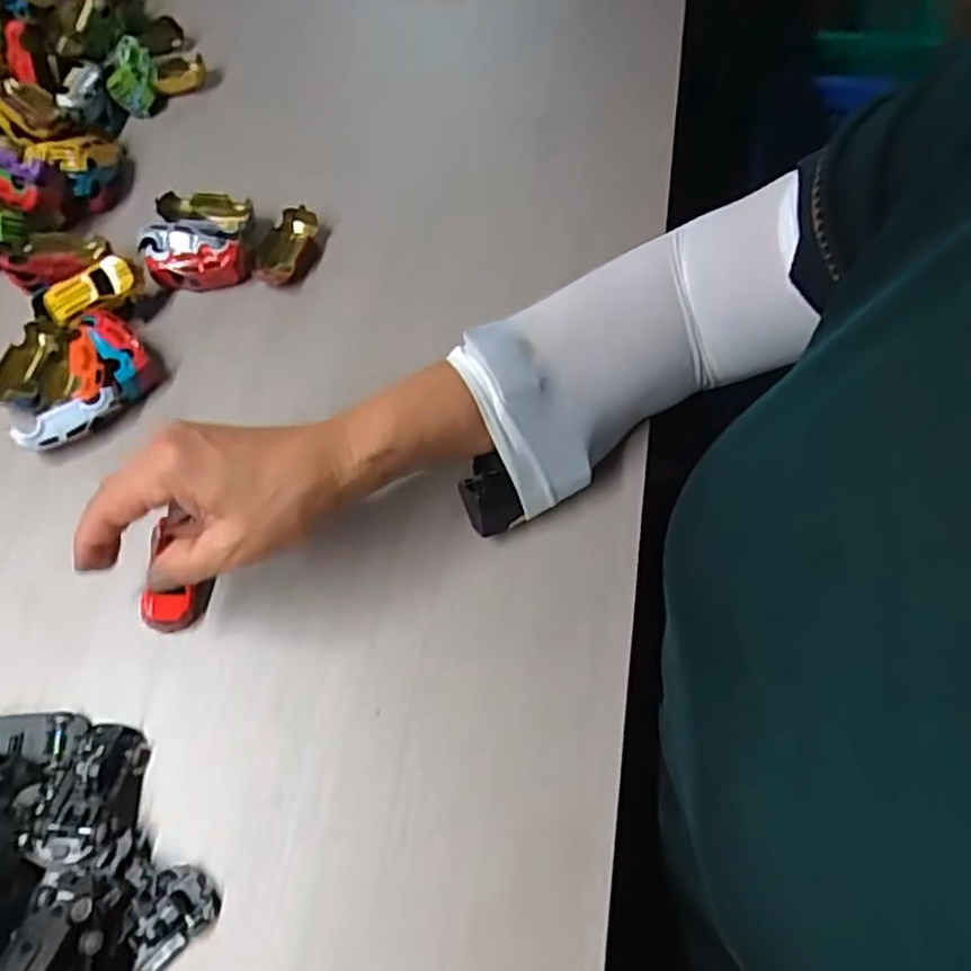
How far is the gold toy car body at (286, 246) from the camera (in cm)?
52.5
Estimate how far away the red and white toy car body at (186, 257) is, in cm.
51.4
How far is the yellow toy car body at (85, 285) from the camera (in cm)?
48.8
